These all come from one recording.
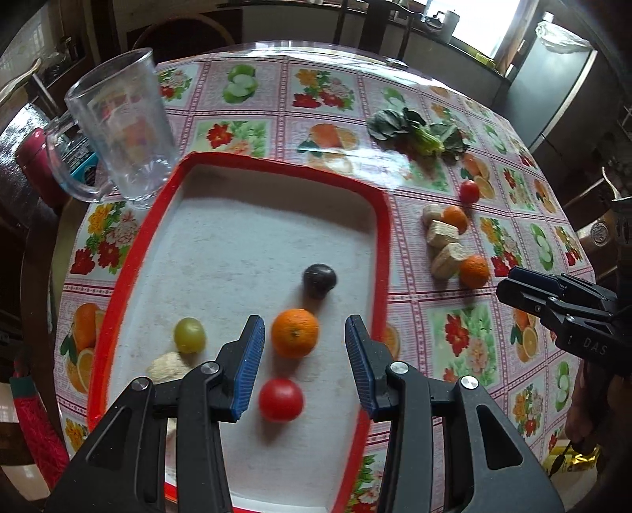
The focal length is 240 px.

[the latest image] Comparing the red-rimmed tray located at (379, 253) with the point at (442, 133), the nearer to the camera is the red-rimmed tray located at (379, 253).
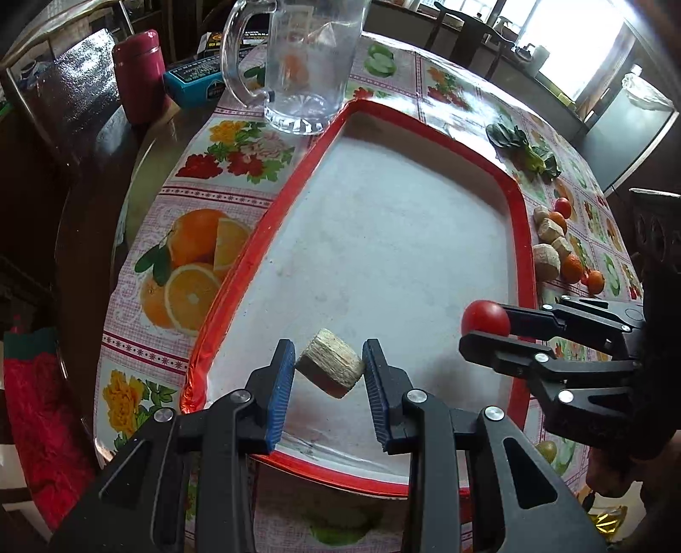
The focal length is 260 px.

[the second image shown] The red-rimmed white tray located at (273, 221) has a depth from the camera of 15 centimeters.
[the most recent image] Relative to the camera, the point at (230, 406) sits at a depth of 7 centimeters.
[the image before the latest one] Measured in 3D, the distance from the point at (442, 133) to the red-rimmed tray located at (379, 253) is 27 centimeters.
